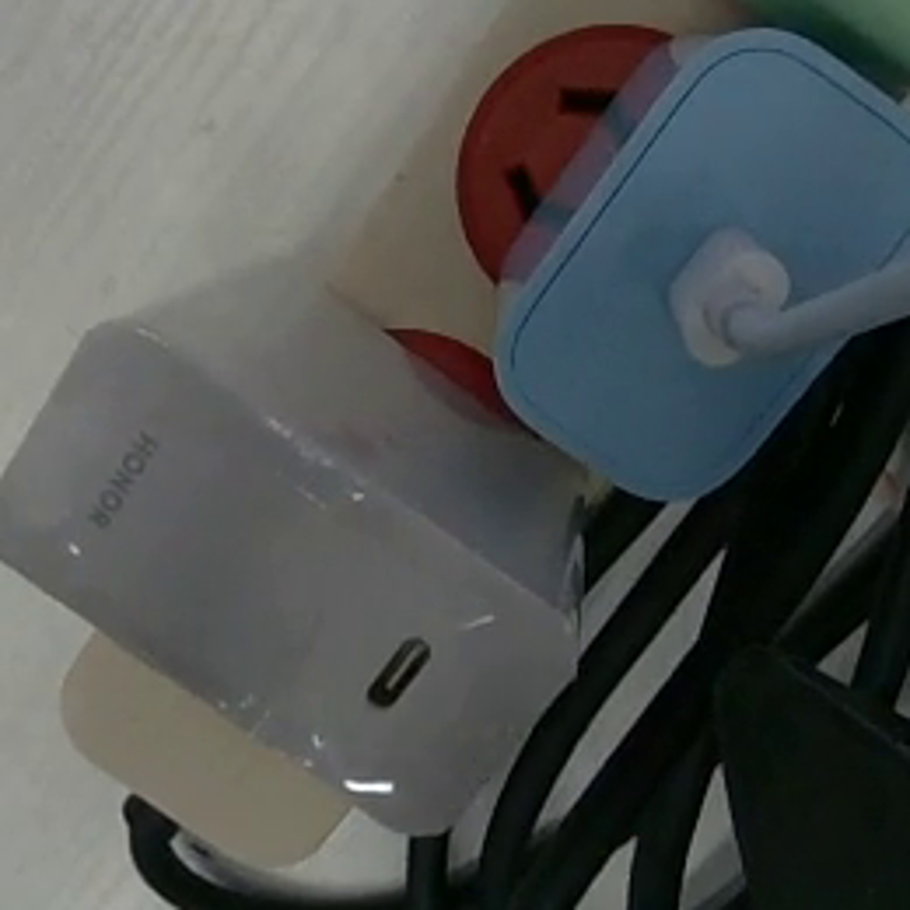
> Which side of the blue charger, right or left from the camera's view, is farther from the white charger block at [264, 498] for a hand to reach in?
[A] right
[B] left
A
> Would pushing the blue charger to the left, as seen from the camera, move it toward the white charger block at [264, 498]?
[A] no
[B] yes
B
